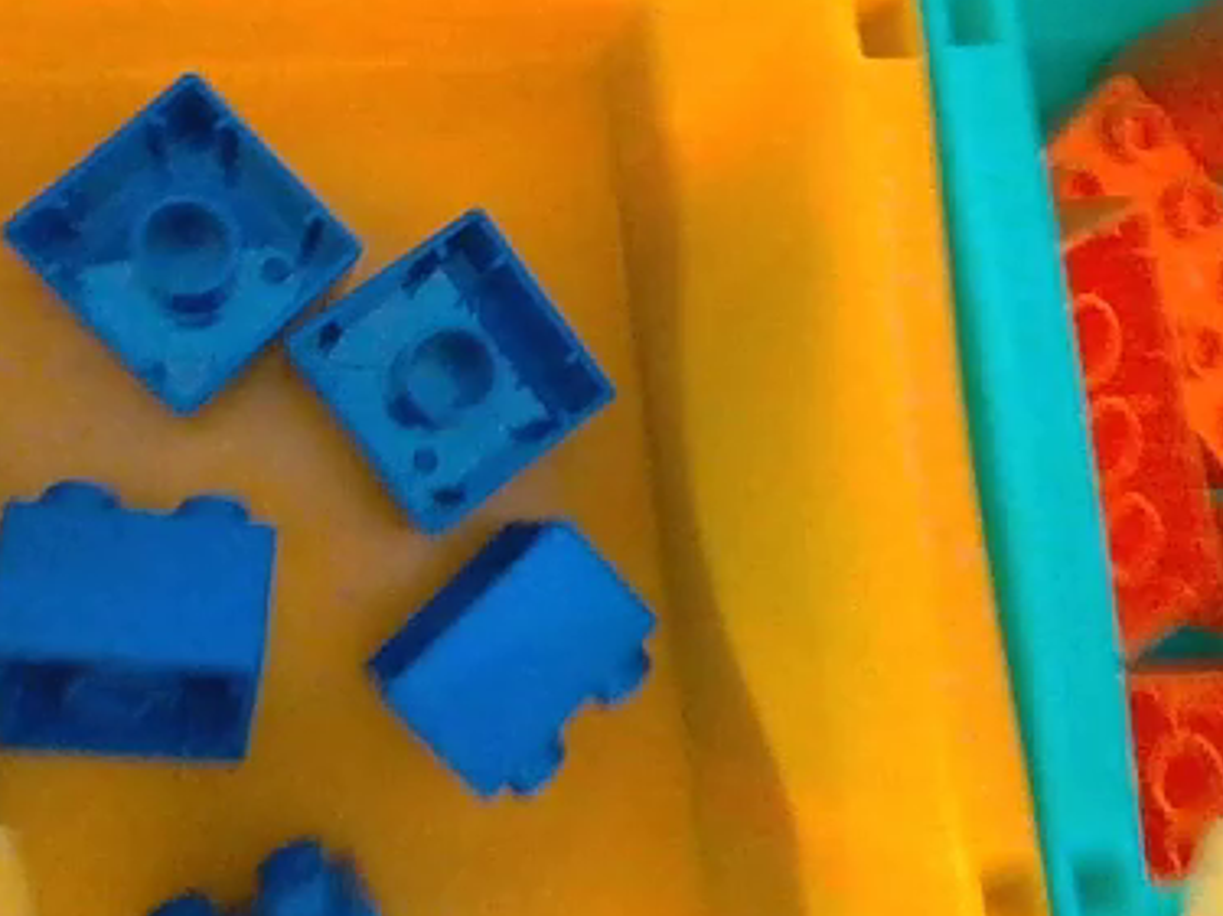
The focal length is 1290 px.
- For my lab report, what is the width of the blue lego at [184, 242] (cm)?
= 3.1
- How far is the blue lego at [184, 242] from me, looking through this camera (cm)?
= 16.3
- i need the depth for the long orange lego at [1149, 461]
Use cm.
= 19.2
